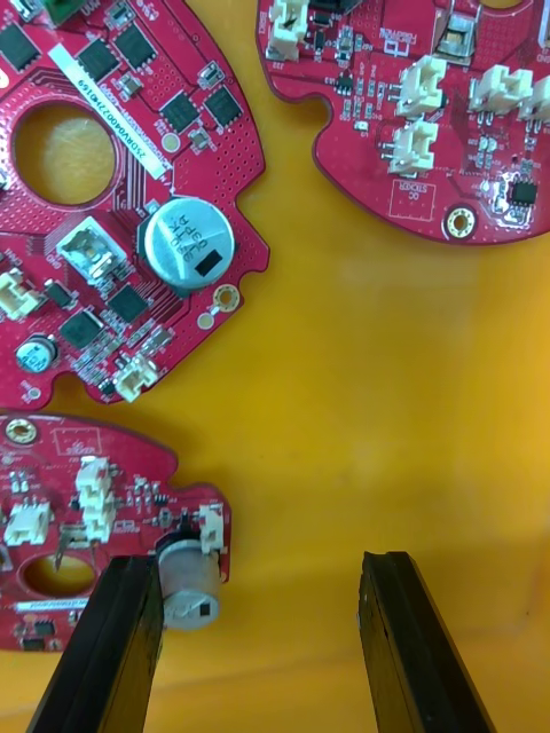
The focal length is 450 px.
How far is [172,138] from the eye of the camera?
9.0 cm

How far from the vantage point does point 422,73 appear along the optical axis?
81 mm

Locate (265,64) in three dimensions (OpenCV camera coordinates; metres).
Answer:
(0.000, -0.054, 0.082)

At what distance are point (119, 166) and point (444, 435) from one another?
0.358 feet

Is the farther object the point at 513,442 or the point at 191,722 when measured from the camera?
the point at 191,722

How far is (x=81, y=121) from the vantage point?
0.292ft

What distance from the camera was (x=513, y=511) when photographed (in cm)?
14.5

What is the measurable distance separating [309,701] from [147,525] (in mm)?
106

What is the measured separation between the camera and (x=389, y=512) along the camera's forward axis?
13.7 centimetres

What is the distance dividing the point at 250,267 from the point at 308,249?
15 mm

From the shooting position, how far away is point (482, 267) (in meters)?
0.11

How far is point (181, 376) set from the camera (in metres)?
0.11

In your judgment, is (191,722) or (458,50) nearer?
(458,50)

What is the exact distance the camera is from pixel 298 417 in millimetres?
121

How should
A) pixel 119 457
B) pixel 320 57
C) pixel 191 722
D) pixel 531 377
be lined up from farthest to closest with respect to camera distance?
pixel 191 722 > pixel 531 377 > pixel 119 457 > pixel 320 57

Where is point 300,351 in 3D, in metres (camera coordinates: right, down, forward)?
(0.009, -0.001, 0.114)

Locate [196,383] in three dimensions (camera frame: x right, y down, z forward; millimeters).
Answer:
(-17, 7, 113)

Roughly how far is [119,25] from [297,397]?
0.09m

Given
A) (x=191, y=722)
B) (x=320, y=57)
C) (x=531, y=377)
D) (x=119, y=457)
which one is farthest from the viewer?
(x=191, y=722)

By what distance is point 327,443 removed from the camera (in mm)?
125

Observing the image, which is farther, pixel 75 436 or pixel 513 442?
pixel 513 442

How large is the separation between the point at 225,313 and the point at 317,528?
74 mm

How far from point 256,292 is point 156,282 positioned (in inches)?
0.94
